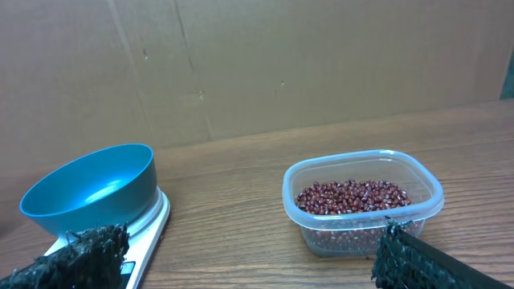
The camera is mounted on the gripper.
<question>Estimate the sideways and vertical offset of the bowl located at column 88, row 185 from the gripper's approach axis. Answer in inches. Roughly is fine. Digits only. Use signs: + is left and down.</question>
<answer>11, 6</answer>
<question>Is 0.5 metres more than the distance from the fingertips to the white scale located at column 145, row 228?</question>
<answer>Yes.</answer>
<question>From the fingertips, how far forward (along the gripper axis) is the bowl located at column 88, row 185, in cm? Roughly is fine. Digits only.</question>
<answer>27</answer>
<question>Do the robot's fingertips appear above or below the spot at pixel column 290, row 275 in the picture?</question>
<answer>Above.</answer>
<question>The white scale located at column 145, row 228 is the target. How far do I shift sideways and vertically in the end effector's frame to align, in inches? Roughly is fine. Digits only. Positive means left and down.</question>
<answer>6, 7</answer>
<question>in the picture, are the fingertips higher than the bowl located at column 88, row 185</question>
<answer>No.</answer>
